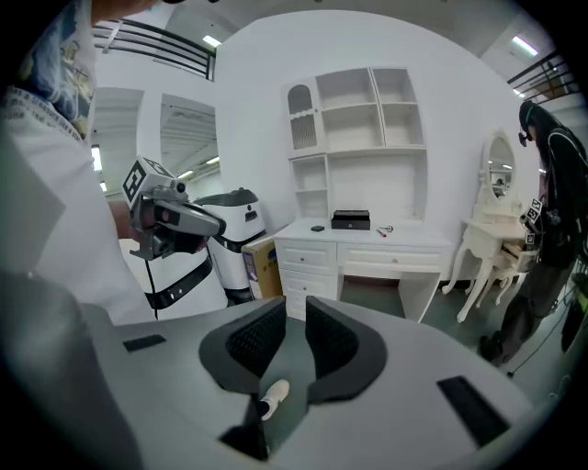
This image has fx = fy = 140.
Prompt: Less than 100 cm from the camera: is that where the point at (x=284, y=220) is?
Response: no

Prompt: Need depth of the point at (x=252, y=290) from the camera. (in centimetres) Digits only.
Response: 105.1

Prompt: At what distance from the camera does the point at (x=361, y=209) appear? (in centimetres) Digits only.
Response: 113.2

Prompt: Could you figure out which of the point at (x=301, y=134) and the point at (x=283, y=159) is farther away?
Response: point at (x=283, y=159)

